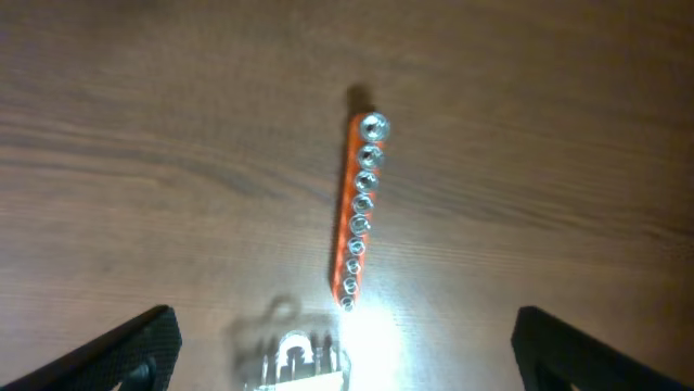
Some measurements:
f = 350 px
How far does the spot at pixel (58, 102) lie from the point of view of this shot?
7.2 inches
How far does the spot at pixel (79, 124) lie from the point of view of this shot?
7.4 inches
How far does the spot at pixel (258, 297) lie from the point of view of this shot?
8.9 inches
